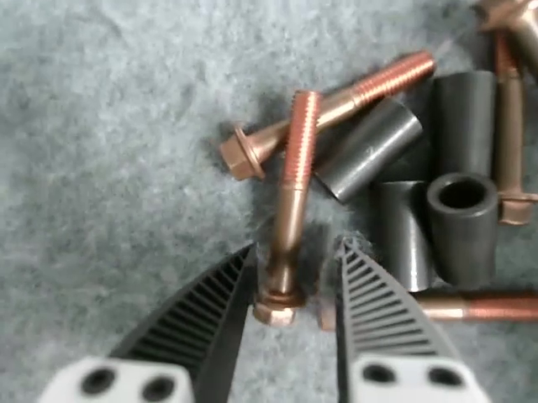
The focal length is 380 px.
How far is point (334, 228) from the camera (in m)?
0.131
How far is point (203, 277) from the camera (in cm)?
11.2
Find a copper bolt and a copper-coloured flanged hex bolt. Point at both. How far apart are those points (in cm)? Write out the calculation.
Copper bolt: at (479, 306), depth: about 12.0 cm
Copper-coloured flanged hex bolt: at (281, 295), depth: about 12.1 cm
Offset in the image plane: about 6.2 cm
Depth offset = 12.1 - 12.0 = 0.1 cm
Total distance = sqrt(offset in the image plane^2 + depth offset^2) = sqrt(6.2^2 + 0.1^2) = 6.2 cm
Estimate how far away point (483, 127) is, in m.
0.112
